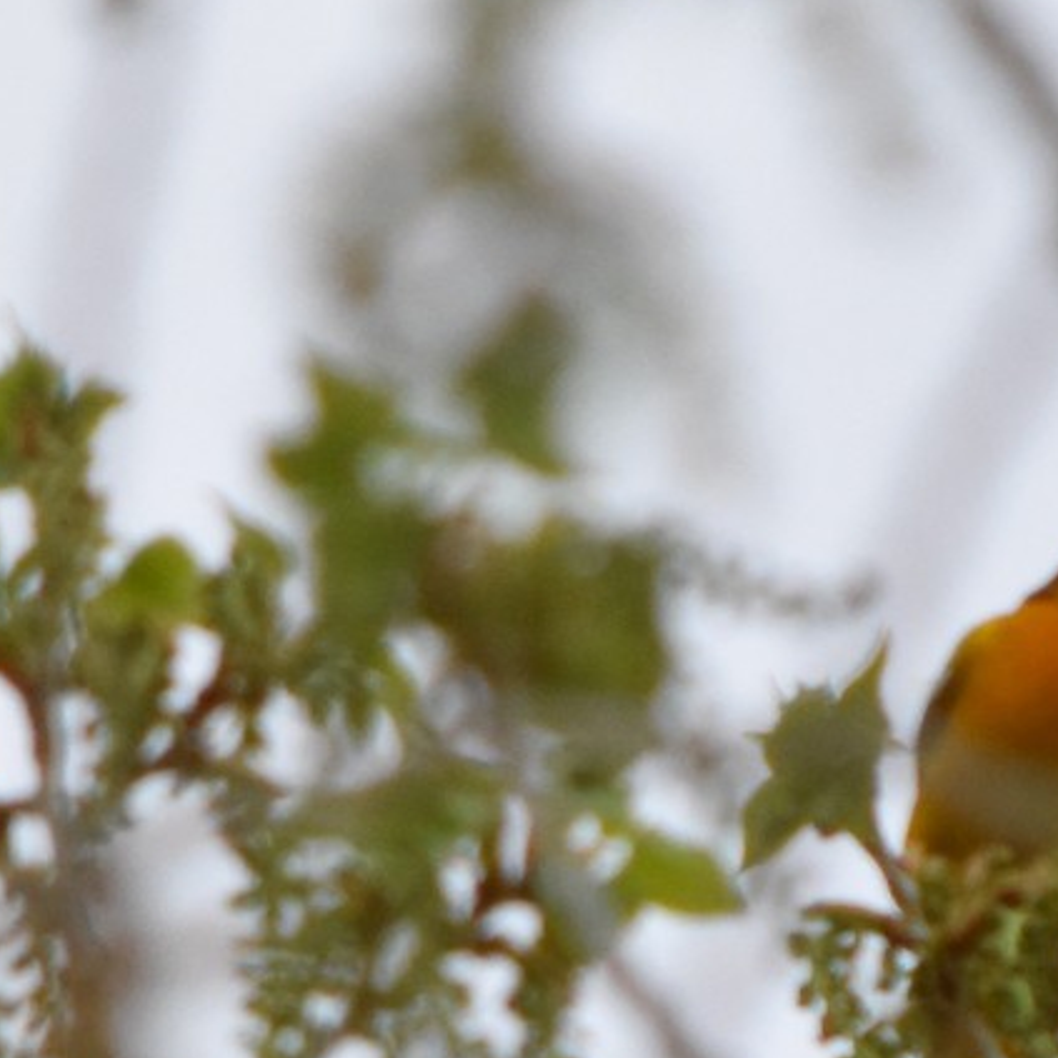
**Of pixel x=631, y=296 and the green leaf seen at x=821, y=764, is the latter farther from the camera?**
Yes.

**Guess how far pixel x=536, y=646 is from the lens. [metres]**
1.010 m or so.

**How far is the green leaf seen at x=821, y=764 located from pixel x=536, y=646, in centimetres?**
Approximately 17.1 cm.

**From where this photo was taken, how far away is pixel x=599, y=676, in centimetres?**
Around 100.5 cm.

